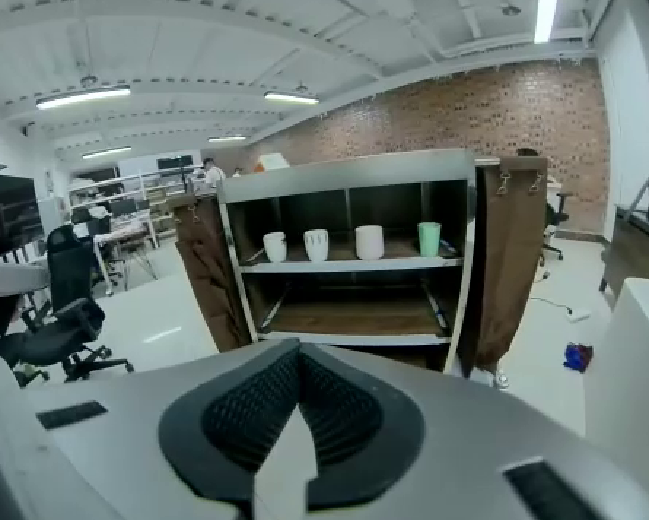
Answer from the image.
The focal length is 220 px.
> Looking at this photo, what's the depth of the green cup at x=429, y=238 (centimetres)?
63.6cm
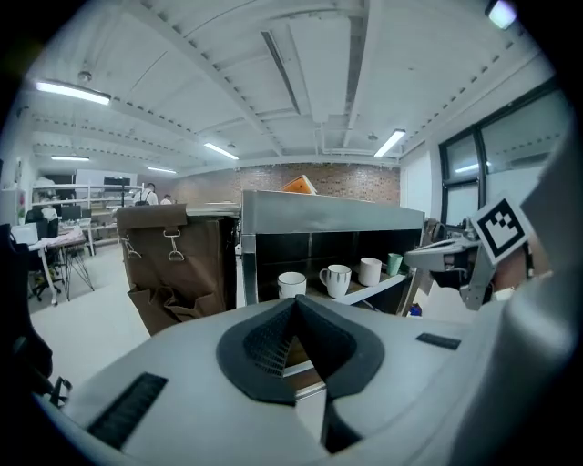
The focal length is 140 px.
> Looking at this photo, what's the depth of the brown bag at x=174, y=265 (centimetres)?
21.4cm
